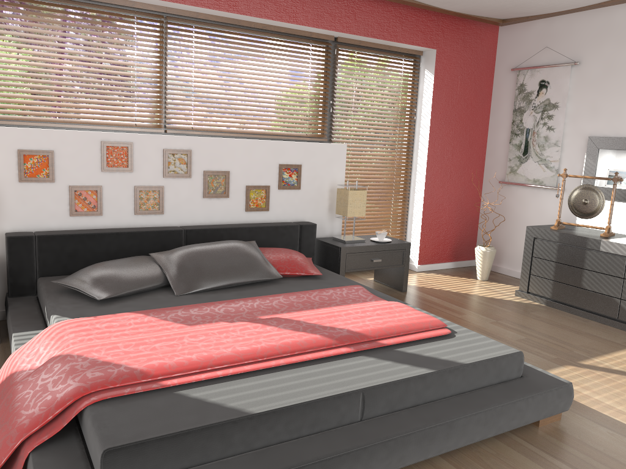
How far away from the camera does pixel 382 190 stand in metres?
5.19

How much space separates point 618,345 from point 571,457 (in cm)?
165

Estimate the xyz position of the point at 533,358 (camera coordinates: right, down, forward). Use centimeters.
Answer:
(131, 74, 323)

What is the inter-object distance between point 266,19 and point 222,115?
79 centimetres

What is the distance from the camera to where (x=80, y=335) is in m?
2.33

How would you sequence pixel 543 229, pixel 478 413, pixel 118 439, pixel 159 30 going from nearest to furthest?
pixel 118 439 → pixel 478 413 → pixel 159 30 → pixel 543 229

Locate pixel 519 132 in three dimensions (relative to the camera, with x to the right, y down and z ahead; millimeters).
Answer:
(1972, -979, 5181)

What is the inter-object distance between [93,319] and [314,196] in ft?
7.57

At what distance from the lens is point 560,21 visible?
4.78m

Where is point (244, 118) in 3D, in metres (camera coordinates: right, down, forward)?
(-0.55, -0.93, 4.32)

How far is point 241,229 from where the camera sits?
3965mm

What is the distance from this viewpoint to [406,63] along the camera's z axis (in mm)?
5074

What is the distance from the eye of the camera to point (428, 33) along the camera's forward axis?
4.91 meters

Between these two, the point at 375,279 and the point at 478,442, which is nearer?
the point at 478,442

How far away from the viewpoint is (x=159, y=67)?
392cm

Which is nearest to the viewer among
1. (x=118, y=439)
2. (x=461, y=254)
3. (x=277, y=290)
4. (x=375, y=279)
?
(x=118, y=439)

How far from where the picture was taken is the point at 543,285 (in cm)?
440

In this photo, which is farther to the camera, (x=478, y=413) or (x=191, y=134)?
(x=191, y=134)

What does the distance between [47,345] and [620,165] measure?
4.55 metres

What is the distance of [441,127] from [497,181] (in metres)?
0.83

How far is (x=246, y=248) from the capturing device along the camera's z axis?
3.46 m

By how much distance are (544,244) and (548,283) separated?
0.31m

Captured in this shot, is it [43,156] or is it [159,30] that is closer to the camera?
[43,156]
